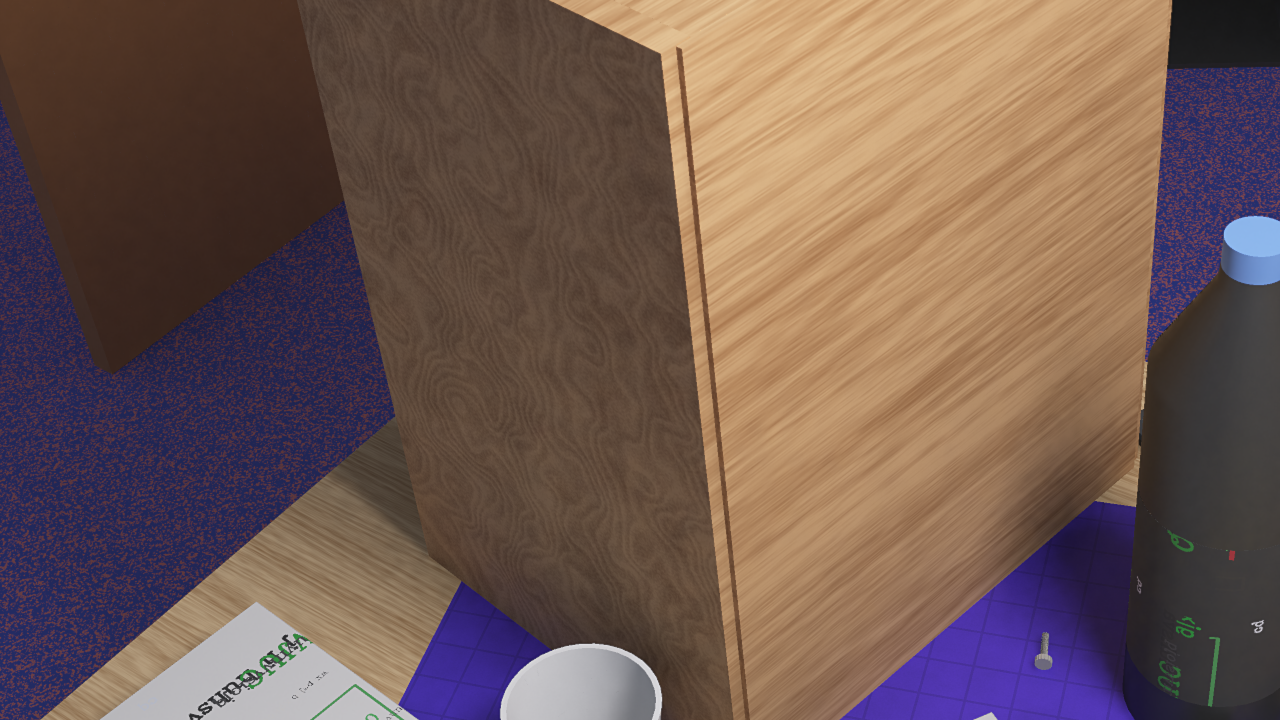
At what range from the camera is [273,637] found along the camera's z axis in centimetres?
115.0

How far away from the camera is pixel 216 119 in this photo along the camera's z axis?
99.61 inches

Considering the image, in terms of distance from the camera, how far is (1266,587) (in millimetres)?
1011

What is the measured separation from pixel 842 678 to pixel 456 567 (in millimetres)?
256

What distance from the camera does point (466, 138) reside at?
0.957 meters

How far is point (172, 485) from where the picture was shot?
2.376 m

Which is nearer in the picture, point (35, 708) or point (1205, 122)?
point (35, 708)

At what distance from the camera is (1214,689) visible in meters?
1.059

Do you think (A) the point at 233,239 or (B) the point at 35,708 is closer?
(B) the point at 35,708

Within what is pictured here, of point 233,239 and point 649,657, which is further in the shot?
point 233,239

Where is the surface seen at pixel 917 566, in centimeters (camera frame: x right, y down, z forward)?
(15.1, 11.2, 112.3)

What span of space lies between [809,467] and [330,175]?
1.820m

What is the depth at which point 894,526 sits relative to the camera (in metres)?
1.086

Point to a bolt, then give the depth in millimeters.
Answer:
(1043, 656), 1143 millimeters

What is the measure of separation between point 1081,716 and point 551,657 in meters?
0.291

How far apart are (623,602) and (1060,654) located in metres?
0.255

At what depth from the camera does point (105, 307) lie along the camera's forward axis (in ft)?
8.164

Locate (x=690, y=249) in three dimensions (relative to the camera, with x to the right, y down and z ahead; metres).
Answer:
(0.021, -0.046, 0.870)
